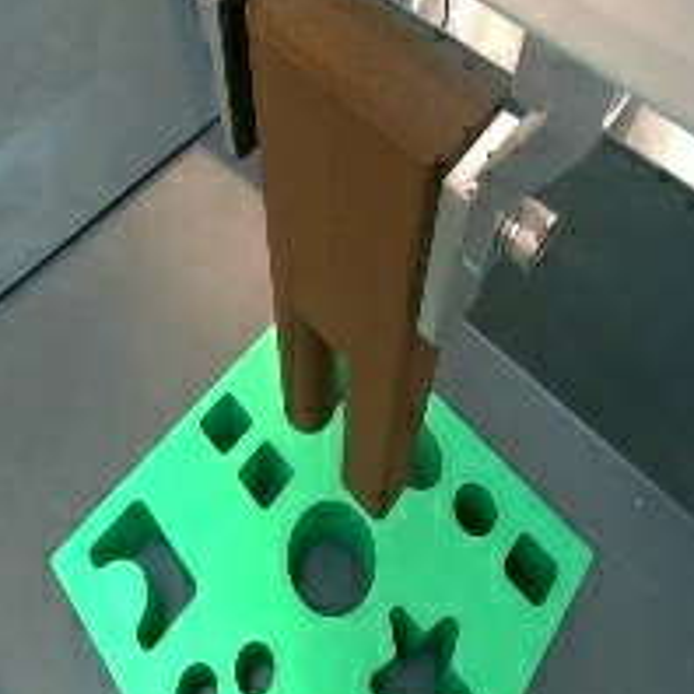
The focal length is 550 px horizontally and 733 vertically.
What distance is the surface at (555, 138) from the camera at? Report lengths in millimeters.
99 millimeters
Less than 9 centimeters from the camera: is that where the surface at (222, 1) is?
no
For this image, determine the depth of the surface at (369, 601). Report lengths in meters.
0.320 meters
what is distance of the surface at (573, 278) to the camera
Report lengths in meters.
0.390 meters
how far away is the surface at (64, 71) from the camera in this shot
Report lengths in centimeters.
46.6 centimeters
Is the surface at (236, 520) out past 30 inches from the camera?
no
